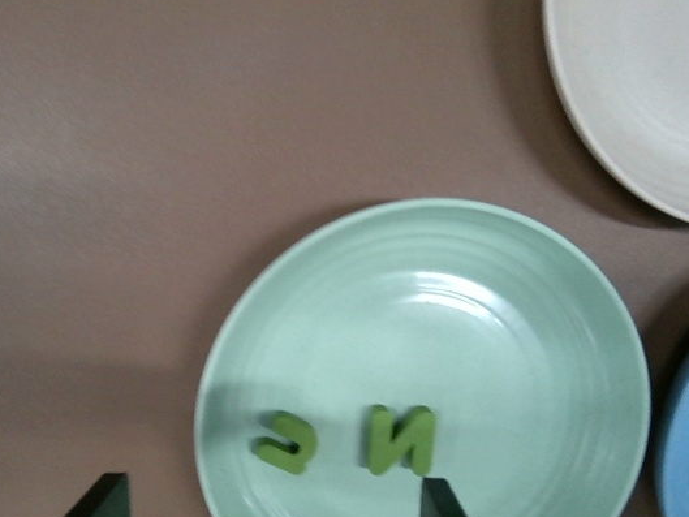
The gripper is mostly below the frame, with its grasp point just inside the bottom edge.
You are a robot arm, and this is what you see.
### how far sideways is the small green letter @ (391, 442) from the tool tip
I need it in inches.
right: 2

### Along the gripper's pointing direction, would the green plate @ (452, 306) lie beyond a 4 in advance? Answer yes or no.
No

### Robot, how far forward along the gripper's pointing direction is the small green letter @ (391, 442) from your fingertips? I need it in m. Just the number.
0.07

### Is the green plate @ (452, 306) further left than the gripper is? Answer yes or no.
No

